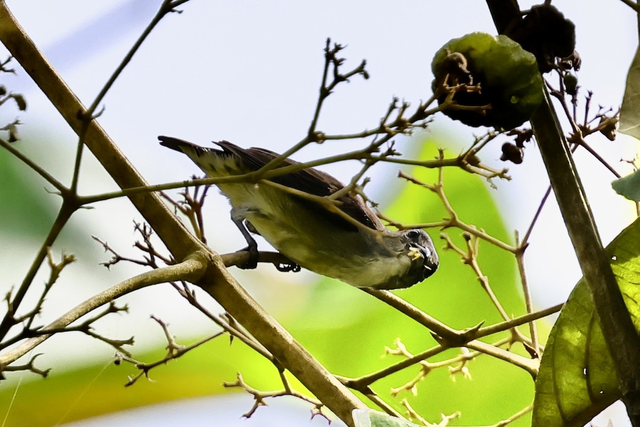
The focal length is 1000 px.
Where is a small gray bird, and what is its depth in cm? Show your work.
Position in the image: (313, 220)
Opposite edges: (158, 138), (425, 278)
Apparent span = √((425 − 158)² + (278 − 138)²) = 301 px
Actual span ≈ 10.3 cm
Distance = focal length × actual span / apparent span = 1000 × 10.3 / 301 = 34.2 cm
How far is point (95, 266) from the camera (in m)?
0.346
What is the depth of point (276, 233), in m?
0.342
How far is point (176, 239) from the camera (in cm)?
25.1
